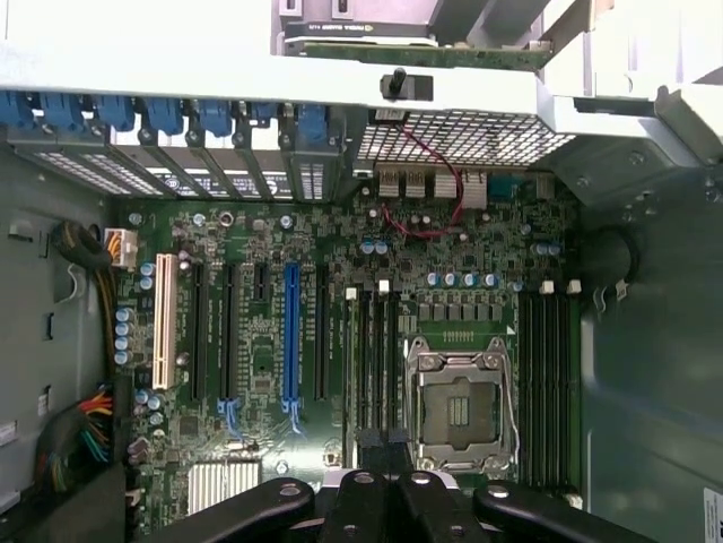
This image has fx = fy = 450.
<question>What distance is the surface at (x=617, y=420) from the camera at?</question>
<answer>0.285m</answer>
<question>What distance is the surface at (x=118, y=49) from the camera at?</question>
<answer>0.153m</answer>
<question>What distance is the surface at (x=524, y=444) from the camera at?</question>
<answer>0.312m</answer>
